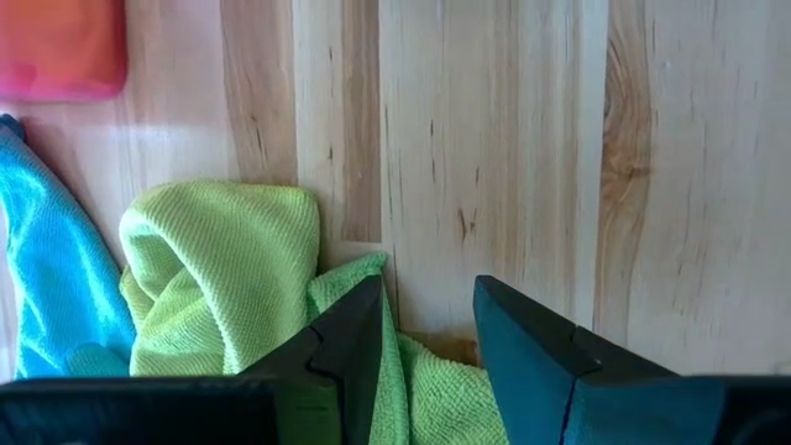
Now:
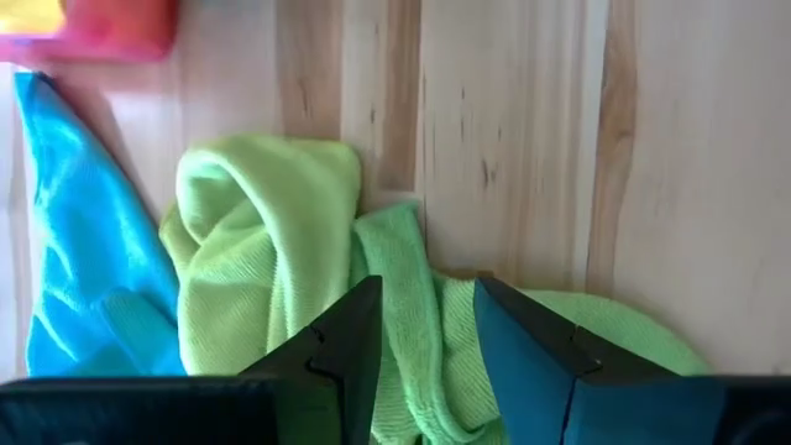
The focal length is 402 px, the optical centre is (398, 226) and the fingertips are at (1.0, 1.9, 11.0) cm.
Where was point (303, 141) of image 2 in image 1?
[252, 188]
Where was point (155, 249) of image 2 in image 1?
[120, 301]
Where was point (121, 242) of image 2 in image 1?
[89, 293]
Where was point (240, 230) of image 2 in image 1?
[190, 290]
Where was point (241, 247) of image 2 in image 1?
[185, 314]
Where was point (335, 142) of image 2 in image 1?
[291, 187]
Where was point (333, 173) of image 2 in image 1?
[285, 224]
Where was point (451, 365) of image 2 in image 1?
out of view
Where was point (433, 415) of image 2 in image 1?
out of view
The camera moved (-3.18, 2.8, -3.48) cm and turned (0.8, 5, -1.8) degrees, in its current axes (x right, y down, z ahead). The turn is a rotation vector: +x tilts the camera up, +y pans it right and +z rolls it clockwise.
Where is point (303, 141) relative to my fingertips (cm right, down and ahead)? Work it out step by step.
In image 1: (252, 188)
Lens distortion: small
Corrected for the turn = (252, 188) rotated by (-0.8, -5, 1.8) degrees = (212, 187)
Parallax in x = 212 - 303 = -91 px
Pixels from centre = 212 - 398 = -186 px
Depth = (focal length · move right - pixels from centre · move ahead) / parallax = (402 · (-3.18) - (-186) · (-3.48)) / (-91) = (-1278.36 - 647.28) / (-91) = -1925.64 / (-91) = 21.2 cm
Right of the camera = (x - centre x) · depth / focal length = (303 - 398) · 21.2 / 402 = -5.0 cm
Down from the camera = (y - centre y) · depth / focal length = (141 - 226) · 21.2 / 402 = -4.5 cm
Offset = (right, down, depth) - fingertips = (-5.0, -4.5, 21.2) - (1.0, 1.9, 11.0) = (-6.0, -6.4, 10.2) cm
Between the fingers? no
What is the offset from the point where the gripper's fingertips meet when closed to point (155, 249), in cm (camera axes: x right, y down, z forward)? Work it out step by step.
In image 1: (120, 301)
Lens distortion: small
Corrected for the turn = (120, 301) rotated by (-0.8, -5, 1.8) degrees = (61, 302)
Parallax in x = 61 - 155 = -94 px
Pixels from centre = 61 - 398 = -337 px
Depth = (focal length · move right - pixels from centre · move ahead) / parallax = (402 · (-3.18) - (-337) · (-3.48)) / (-94) = (-1278.36 - 1172.76) / (-94) = -2451.12 / (-94) = 26.1 cm
Right of the camera ≈ -16.0 cm
Down from the camera ≈ 1.5 cm
Offset = (right, down, depth) - fingertips = (-16.0, 1.5, 26.1) - (1.0, 1.9, 11.0) = (-17.0, -0.4, 15.1) cm
Between the fingers? no
